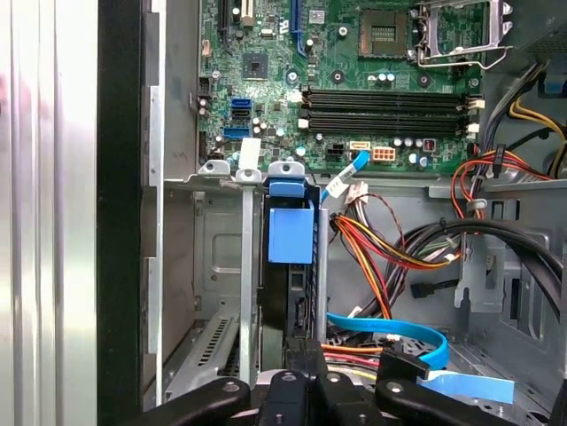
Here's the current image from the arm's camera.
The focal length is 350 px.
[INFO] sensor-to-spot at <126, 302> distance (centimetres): 15.4
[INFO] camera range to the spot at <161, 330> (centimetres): 16.2
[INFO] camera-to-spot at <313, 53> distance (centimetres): 30.5
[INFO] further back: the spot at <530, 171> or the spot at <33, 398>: spot at <33, 398>
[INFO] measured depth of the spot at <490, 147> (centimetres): 29.9
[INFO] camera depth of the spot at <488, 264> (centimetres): 27.0
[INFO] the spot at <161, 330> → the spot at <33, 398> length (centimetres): 28.0
